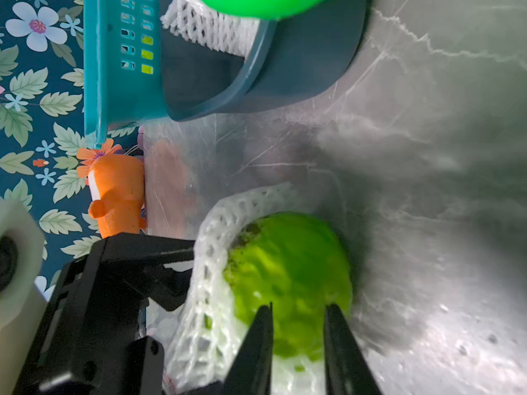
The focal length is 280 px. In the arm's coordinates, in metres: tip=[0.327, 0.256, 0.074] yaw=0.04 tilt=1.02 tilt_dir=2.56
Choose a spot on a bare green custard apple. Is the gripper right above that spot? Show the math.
Bare green custard apple: at (286, 268)
Going straight down, the gripper lands at: (401, 280)
Gap right in the image ≈ -0.021 m
Gap up in the image ≈ 0.010 m
Image right, in the arm's axes = (cos(yaw), sin(yaw)) = (cos(0.04), sin(0.04)) = (0.999, 0.040)
Image up, in the arm's axes = (-sin(yaw), cos(yaw)) = (-0.040, 0.999)
Move = gap right × image right + gap up × image up = -0.021 × (0.999, 0.040) + 0.010 × (-0.040, 0.999) = (-0.021, 0.009) m
New position = tip + move = (0.327, 0.256) + (-0.021, 0.009) = (0.306, 0.265) m
Length of the move = √((-0.021)² + 0.009²) = 0.023 m
Lined up (within 0.02 m)? 0.023 ≥ 0.02, so no
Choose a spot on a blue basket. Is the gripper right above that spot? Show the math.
Blue basket: at (124, 99)
Going straight down, the gripper lands at: (401, 280)
Gap right in the image ≈ -0.155 m
Gap up in the image ≈ 0.097 m
Image right, in the arm's axes = (cos(yaw), sin(yaw)) = (cos(0.04), sin(0.04)) = (0.999, 0.040)
Image up, in the arm's axes = (-sin(yaw), cos(yaw)) = (-0.040, 0.999)
Move = gap right × image right + gap up × image up = -0.155 × (0.999, 0.040) + 0.097 × (-0.040, 0.999) = (-0.159, 0.091) m
New position = tip + move = (0.327, 0.256) + (-0.159, 0.091) = (0.168, 0.347) m
Length of the move = √((-0.159)² + 0.091²) = 0.183 m
Lined up (within 0.02 m)? 0.183 ≥ 0.02, so no
